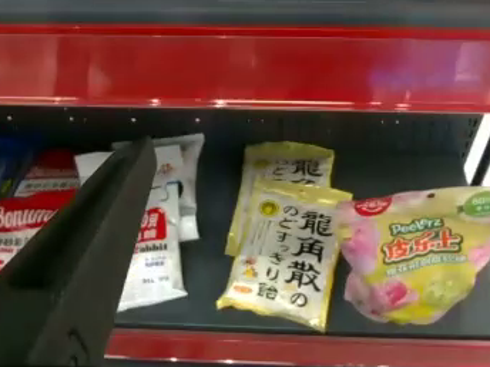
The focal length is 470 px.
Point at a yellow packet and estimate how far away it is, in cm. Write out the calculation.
Location: (287, 248)
Edges: (271, 315), (300, 184)
Size in pixels = √((300 - 271)² + (315 - 184)²) = 134 px
Actual size ≈ 18.0 cm
Distance = focal length · actual size / size in pixels = 470 · 18.0 / 134 = 63.1 cm
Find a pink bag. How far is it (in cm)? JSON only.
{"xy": [433, 255], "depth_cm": 48.6}
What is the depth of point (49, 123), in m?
0.717
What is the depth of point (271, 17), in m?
0.215
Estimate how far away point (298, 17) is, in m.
0.216
